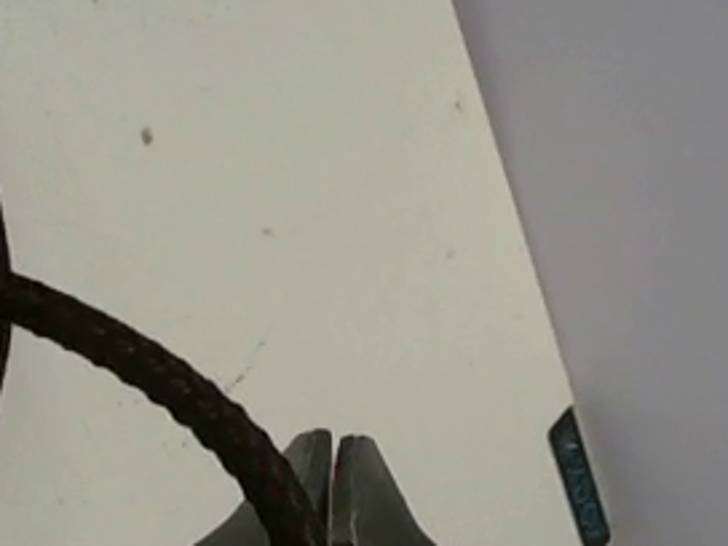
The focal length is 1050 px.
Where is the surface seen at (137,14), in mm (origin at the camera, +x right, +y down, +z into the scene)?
(-91, -103, 429)

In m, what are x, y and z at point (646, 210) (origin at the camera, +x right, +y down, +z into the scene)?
(0.154, -0.034, 0.574)

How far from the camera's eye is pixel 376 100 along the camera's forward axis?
53.1cm

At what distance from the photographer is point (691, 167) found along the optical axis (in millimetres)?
546

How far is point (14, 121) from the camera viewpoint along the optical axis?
0.390m

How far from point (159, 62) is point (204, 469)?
0.562ft

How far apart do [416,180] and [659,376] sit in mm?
198

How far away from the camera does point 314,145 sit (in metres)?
0.500

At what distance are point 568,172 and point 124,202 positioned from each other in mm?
273

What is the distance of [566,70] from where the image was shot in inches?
22.22

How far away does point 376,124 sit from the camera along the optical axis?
1.743 feet

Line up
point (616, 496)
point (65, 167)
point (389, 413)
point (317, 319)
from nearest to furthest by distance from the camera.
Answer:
point (65, 167)
point (317, 319)
point (389, 413)
point (616, 496)

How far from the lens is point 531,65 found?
575 mm

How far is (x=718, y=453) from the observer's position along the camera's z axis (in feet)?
2.045

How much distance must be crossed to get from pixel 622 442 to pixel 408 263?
218mm

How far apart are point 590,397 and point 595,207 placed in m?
0.136

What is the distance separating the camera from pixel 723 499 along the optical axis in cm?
63.8

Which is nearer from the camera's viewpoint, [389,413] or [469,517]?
[389,413]

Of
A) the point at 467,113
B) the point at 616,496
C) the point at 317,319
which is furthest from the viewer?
the point at 616,496

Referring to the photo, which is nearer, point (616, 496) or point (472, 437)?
point (472, 437)

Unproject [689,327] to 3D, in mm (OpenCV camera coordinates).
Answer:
(185, 32, 593)

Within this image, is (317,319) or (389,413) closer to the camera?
(317,319)

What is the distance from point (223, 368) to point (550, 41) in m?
0.251
